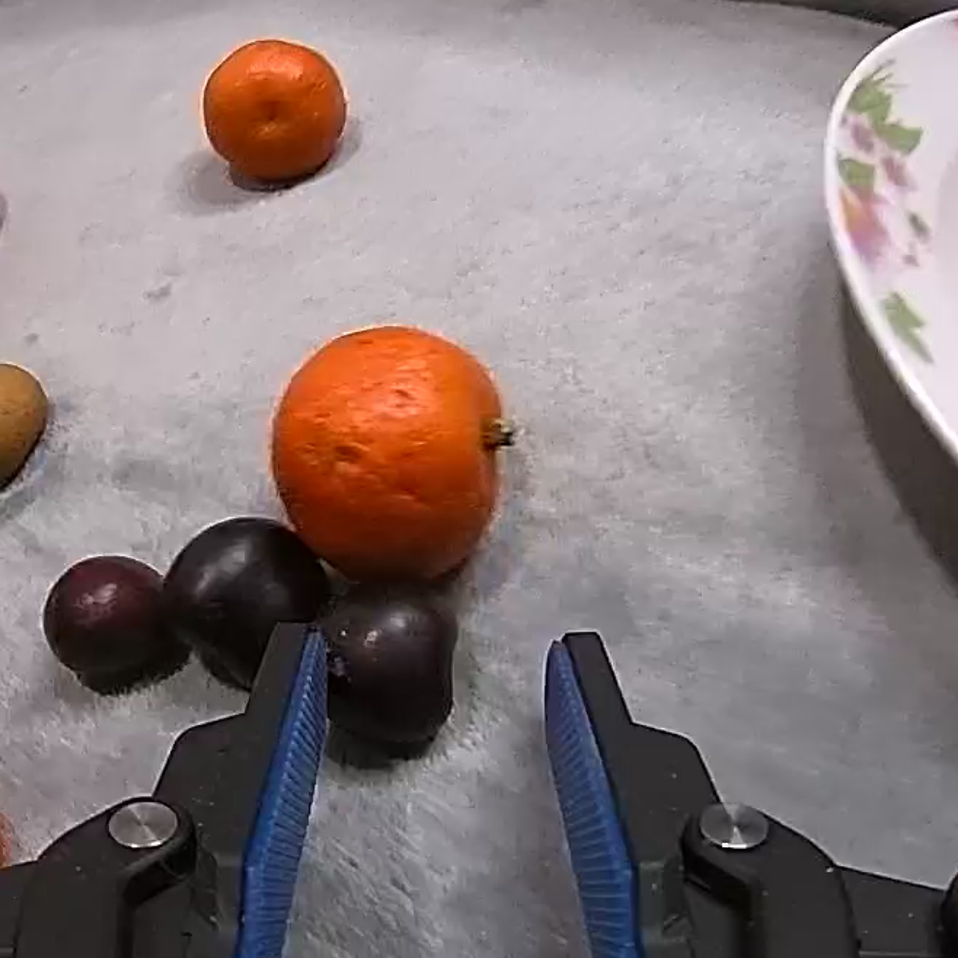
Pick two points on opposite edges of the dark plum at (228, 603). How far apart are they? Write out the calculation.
Real span ≈ 2.4 cm
Edges: (189, 644), (295, 536)
Apparent span = √((295 - 189)² + (644 - 536)²) = 151 px
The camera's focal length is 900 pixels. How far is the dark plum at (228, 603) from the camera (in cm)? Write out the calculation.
Depth = focal length × real span / apparent span = 900 × 2.4 / 151 = 14.3 cm
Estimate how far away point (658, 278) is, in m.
0.177
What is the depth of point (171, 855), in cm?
7.0
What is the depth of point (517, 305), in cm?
18.0
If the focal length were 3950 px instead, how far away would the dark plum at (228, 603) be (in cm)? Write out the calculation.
Depth = focal length × real span / apparent span = 3950 × 2.4 / 151 = 62.8 cm
